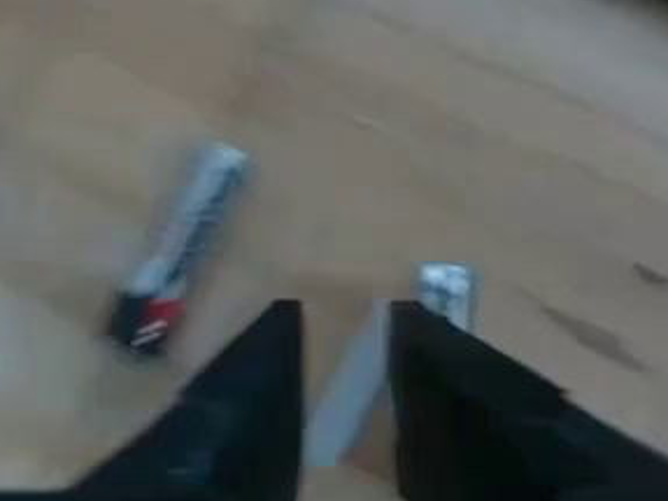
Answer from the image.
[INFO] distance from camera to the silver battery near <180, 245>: 18 cm
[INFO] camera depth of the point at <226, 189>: 18 cm
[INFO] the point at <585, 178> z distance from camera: 19 cm
